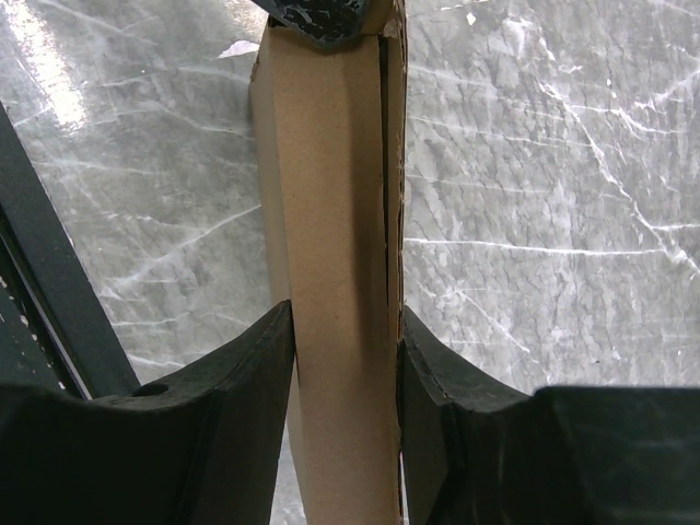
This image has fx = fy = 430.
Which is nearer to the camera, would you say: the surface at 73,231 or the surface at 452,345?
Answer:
The surface at 73,231.
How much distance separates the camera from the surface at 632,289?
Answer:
The surface at 632,289 sits about 36.6 cm away.
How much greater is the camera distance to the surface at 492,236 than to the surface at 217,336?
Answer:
4.8 cm farther.
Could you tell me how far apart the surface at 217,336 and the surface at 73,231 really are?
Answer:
Looks like 9.5 cm.
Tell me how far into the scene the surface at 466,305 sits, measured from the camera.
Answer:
The camera is 31.3 cm from the surface at 466,305.
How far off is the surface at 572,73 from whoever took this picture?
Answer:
Estimated at 29.5 cm.
